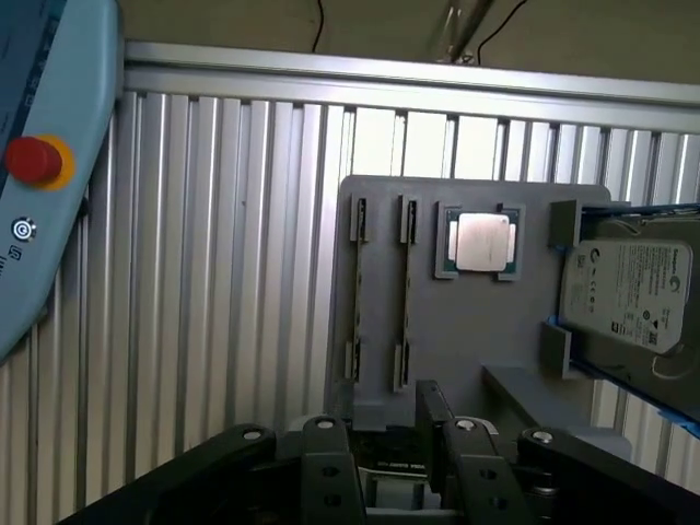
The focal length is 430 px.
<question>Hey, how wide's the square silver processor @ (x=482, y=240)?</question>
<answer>About 1.9 in, judging by the image.</answer>
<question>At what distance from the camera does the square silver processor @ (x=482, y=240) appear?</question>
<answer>Its depth is about 12.4 in.</answer>
